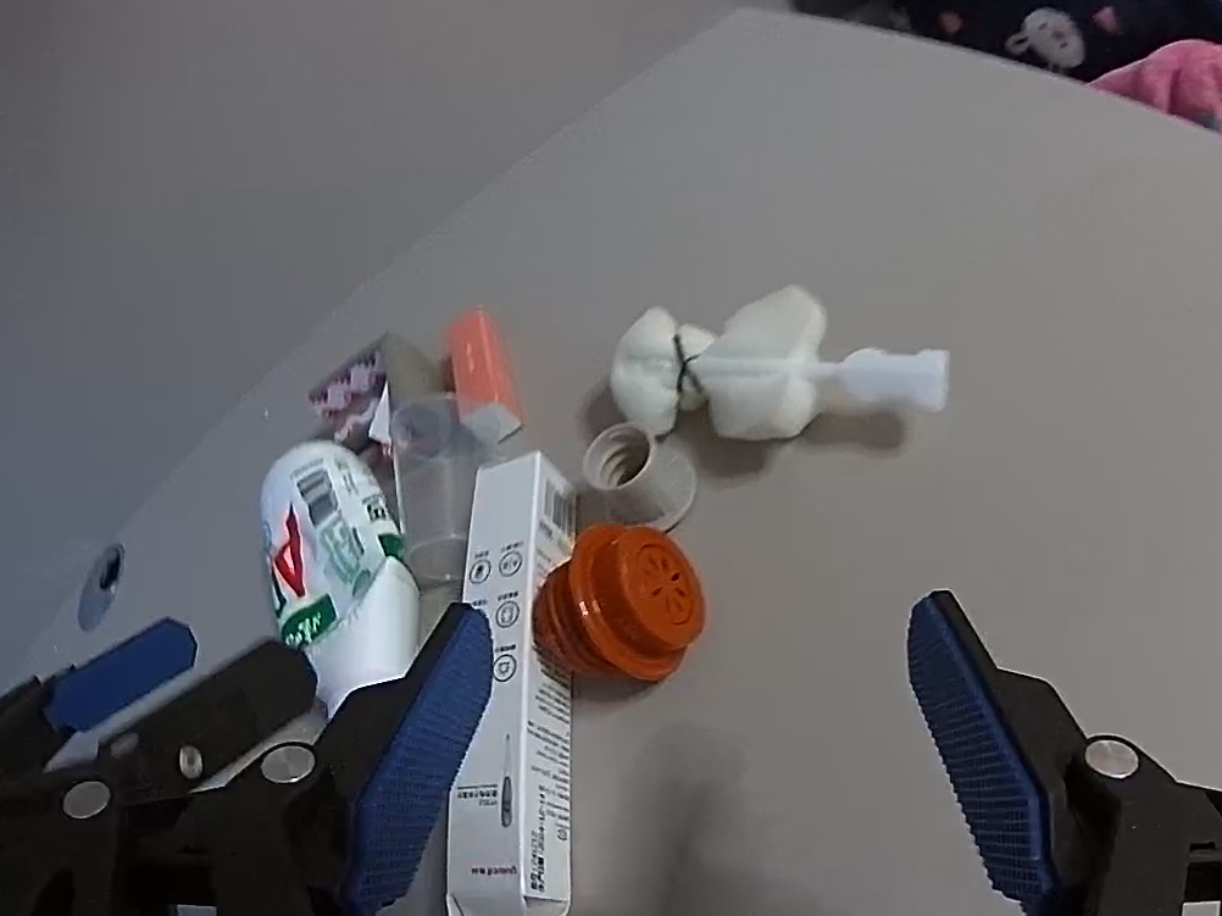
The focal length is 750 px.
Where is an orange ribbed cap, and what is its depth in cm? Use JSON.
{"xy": [623, 601], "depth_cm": 18.1}
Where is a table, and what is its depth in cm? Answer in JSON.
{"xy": [1123, 455], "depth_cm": 19.1}
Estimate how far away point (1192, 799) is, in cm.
6.7
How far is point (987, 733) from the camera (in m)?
0.08
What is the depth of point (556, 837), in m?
0.18
